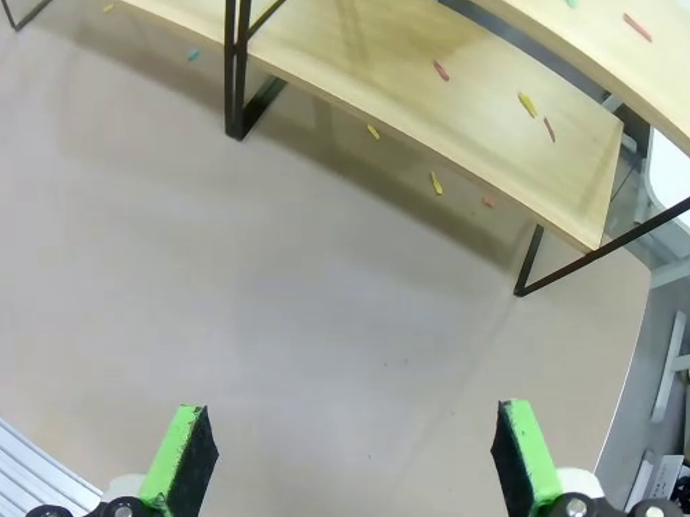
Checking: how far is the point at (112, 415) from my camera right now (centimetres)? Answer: Roughly 46.7 cm from the viewpoint.
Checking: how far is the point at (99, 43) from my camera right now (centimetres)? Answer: Roughly 59.3 cm from the viewpoint.
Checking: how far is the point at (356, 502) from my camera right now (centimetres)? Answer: Roughly 48.8 cm from the viewpoint.
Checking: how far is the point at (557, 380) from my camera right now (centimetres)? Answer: Roughly 57.5 cm from the viewpoint.
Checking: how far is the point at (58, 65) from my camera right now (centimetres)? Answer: Roughly 57.2 cm from the viewpoint.
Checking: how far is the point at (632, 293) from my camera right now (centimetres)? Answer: Roughly 63.8 cm from the viewpoint.
